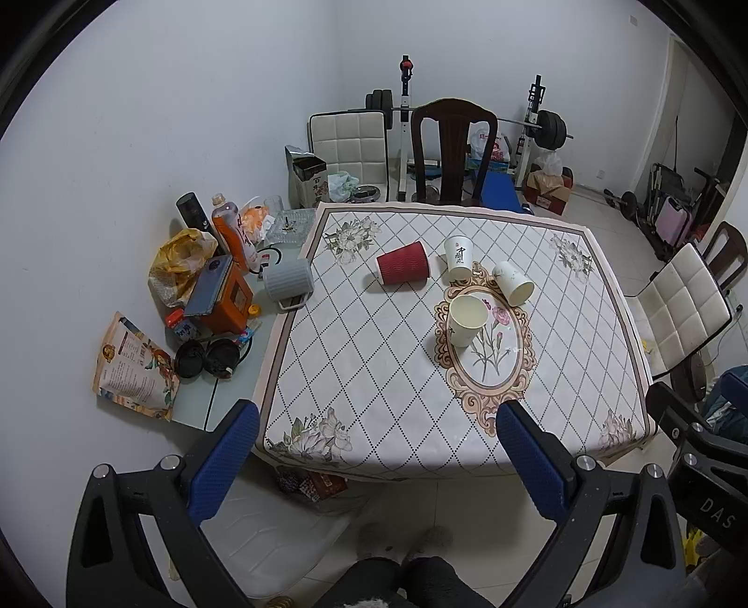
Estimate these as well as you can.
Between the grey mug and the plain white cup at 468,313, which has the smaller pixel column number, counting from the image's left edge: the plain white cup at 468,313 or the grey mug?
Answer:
the grey mug
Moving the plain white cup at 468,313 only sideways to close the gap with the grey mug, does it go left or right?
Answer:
left
